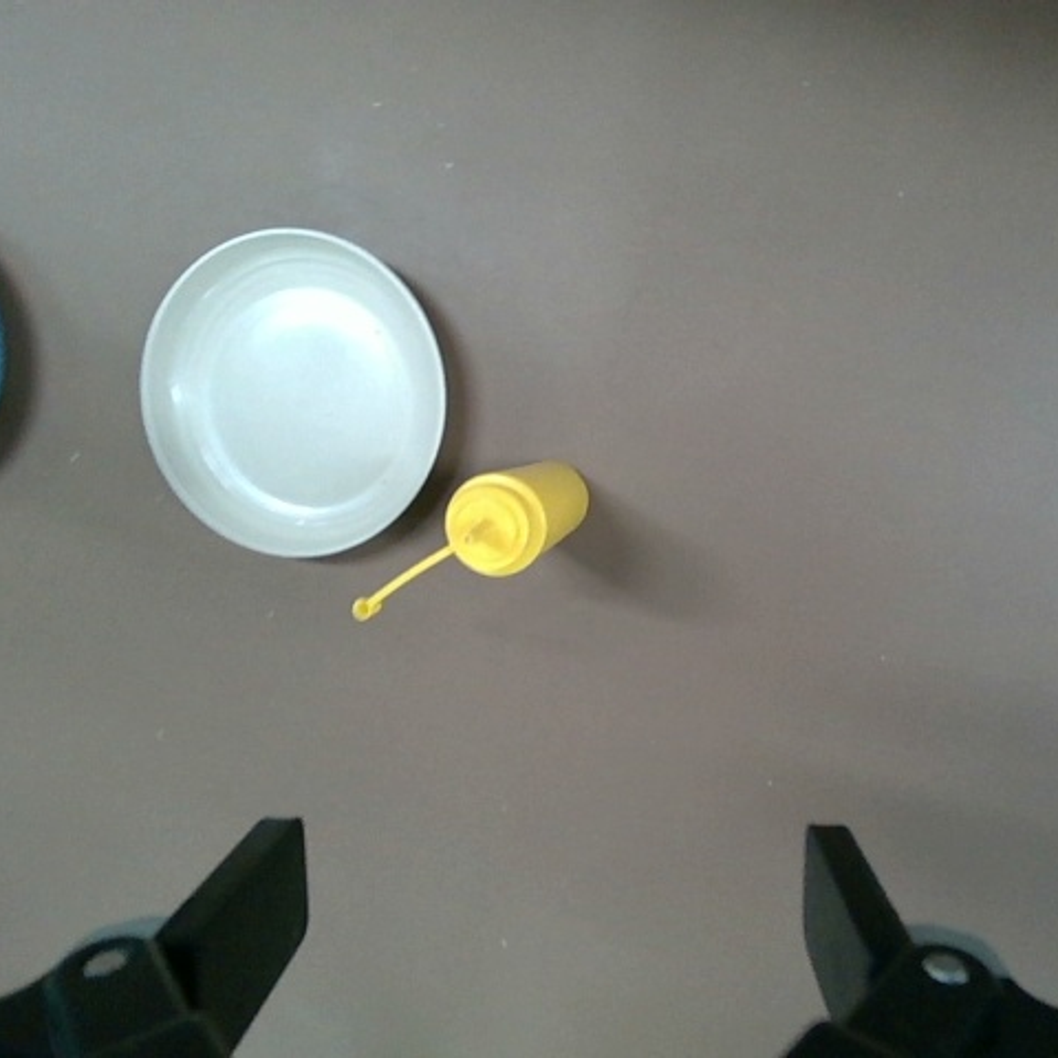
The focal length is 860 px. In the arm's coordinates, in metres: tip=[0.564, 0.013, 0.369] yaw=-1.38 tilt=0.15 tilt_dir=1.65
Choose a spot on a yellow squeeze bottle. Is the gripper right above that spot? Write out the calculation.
Yellow squeeze bottle: pixel (508, 516)
Spot straight below the gripper: (682, 570)
Error right in the image ≈ -0.069 m
Error up in the image ≈ 0.046 m
Image right, in the arm's axes = (cos(yaw), sin(yaw)) = (cos(-1.38), sin(-1.38)) = (0.190, -0.982)
Image up, in the arm's axes = (-sin(yaw), cos(yaw)) = (0.982, 0.190)
Move = error right × image right + error up × image up = -0.069 × (0.190, -0.982) + 0.046 × (0.982, 0.190) = (0.032, 0.076) m
Target = tip + move = (0.564, 0.013) + (0.032, 0.076) = (0.596, 0.089) m
Distance to move = √(0.032² + 0.076²) = 0.082 m
Lined up (within 0.02 m)? 0.082 ≥ 0.02, so no
